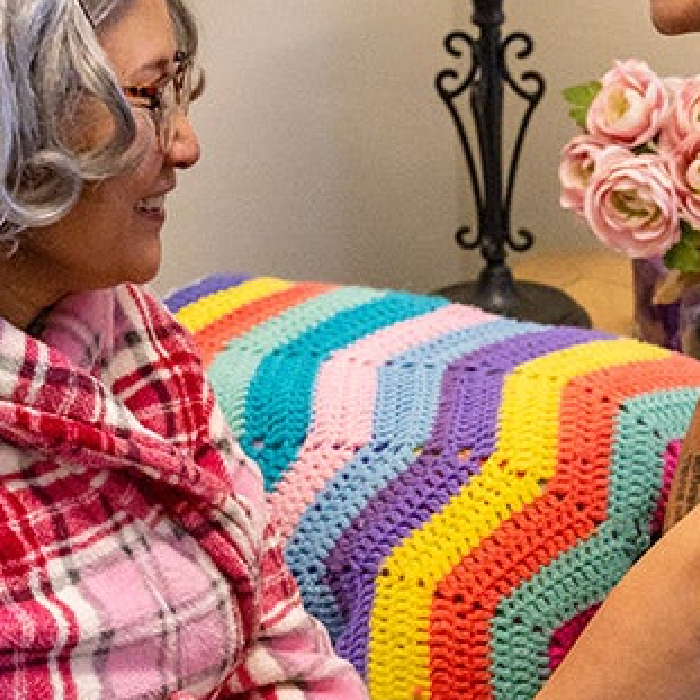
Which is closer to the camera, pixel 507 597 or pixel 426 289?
pixel 507 597

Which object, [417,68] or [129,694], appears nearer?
[129,694]

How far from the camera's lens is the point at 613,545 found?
1.66 m

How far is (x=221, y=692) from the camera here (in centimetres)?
142

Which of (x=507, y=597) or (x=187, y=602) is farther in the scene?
(x=507, y=597)

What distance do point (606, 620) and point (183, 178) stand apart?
124 centimetres

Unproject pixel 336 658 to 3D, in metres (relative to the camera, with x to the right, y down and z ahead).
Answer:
(-0.01, 0.21, 1.48)

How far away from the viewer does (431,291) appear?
2916mm

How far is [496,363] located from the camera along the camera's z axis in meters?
1.81

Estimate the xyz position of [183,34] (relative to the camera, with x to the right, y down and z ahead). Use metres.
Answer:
(-0.11, -0.20, 1.35)

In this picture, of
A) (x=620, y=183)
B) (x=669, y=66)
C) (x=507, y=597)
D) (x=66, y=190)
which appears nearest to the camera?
(x=66, y=190)

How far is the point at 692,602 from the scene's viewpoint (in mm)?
1297

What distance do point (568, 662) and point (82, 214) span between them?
16.4 inches

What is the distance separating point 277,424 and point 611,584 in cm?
31

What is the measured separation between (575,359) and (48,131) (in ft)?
2.36

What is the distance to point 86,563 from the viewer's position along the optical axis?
4.21 ft

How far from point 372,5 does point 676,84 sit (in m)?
0.72

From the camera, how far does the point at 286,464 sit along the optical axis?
1733 mm

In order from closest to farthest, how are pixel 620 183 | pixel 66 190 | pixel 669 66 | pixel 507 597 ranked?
pixel 66 190 < pixel 507 597 < pixel 620 183 < pixel 669 66

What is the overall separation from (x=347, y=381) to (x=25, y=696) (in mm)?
599

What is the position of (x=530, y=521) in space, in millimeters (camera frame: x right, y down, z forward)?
(143, 136, 1676)

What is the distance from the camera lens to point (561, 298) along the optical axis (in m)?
2.52

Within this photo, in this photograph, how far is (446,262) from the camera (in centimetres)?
298
